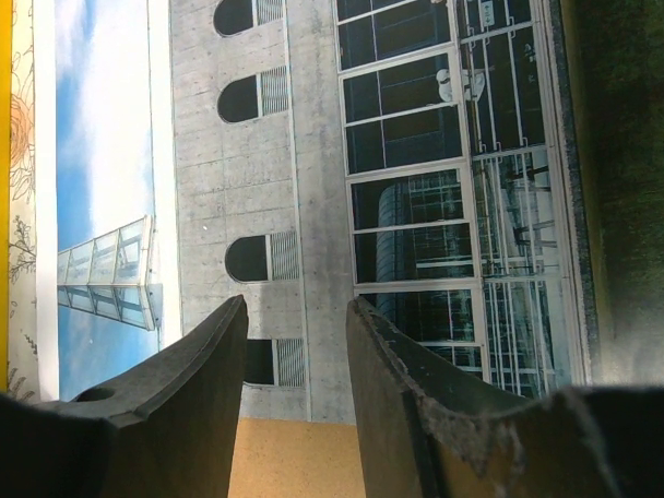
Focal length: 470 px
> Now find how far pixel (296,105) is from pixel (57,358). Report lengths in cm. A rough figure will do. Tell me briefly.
Between pixel (57,358) and pixel (296,105), the distance is 16 centimetres.
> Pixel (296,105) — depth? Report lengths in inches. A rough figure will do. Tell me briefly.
From where the picture was taken, pixel (296,105) is about 7 inches away.
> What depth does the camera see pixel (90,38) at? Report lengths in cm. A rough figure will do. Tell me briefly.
Along the camera's viewing axis, pixel (90,38) is 21 centimetres out.
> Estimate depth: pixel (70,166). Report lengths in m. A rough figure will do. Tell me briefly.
The distance between the lens and pixel (70,166) is 0.21 metres.
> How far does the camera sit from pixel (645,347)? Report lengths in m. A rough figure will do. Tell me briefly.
Pixel (645,347) sits 0.12 metres from the camera.
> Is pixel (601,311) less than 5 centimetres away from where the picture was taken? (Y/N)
N
